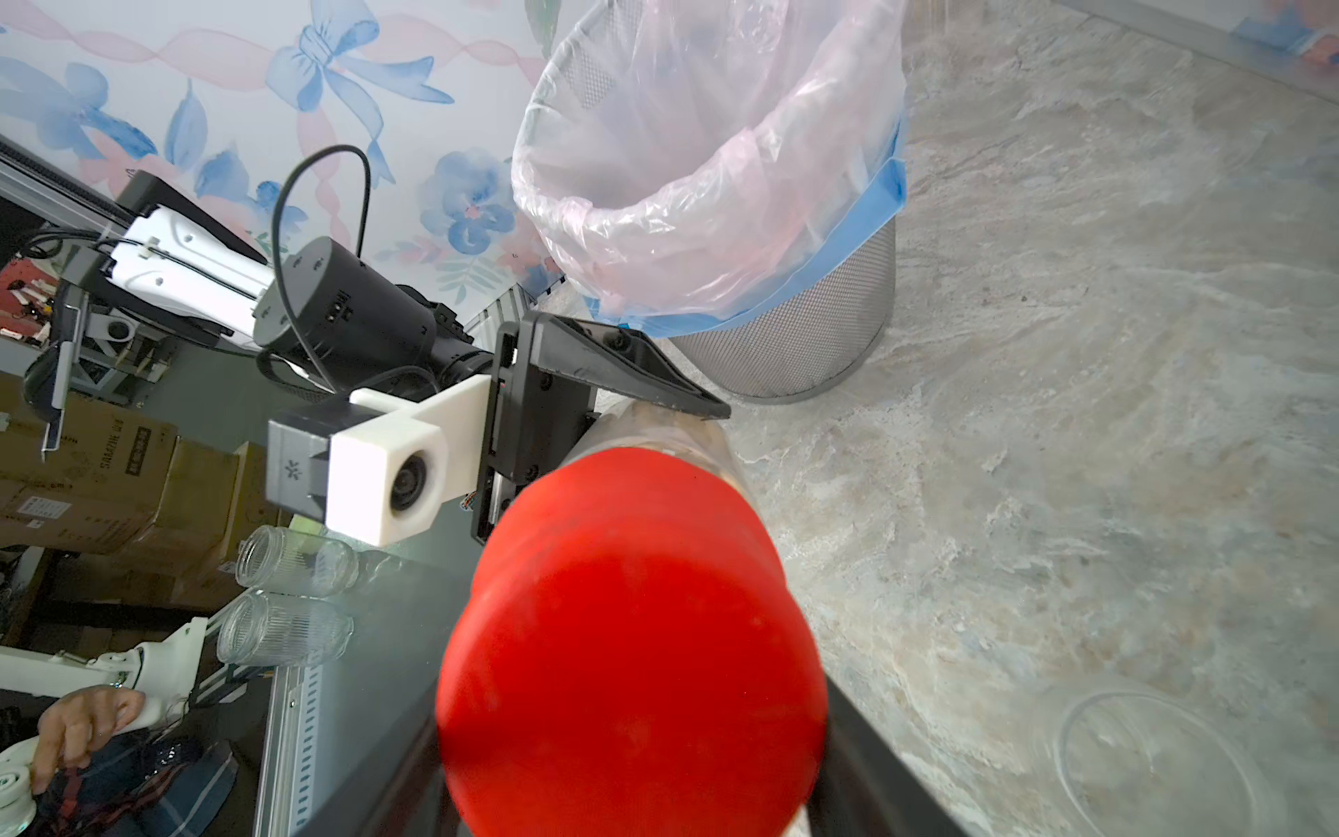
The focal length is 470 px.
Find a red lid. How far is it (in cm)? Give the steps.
Pixel: (634, 695)
Opposite edges: (450, 642), (813, 642)
Apparent size = 813 − 450 = 363 px
Physical size ≈ 5.7 cm
Distance = focal length × physical size / apparent size = 470 × 5.7 / 363 = 7.4 cm
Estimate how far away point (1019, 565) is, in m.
0.337
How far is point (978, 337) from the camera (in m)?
0.406
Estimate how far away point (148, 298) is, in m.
0.311
